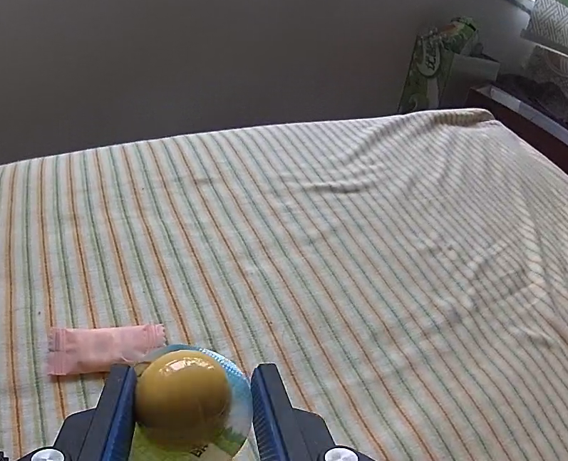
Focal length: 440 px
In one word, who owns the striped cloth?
Unknown
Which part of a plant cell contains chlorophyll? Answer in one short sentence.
Chlorophyll is found in the chloroplasts.
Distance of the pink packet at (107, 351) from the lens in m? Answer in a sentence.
I'd estimate 0.164 m.
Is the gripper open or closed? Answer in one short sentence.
The gripper is open, with its two fingers apart.
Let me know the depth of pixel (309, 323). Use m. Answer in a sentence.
It's roughly 0.202 m from the lens.
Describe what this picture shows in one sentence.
A two-fingered gripper reaches over a striped cloth where a small pink packet lies, with a rounded yellow-brown object between the fingers and a green package in the background.
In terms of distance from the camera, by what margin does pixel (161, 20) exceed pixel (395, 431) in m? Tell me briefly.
0.463 m more distance.
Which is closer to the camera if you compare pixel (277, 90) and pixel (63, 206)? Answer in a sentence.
Pixel (63, 206) is the nearer one.
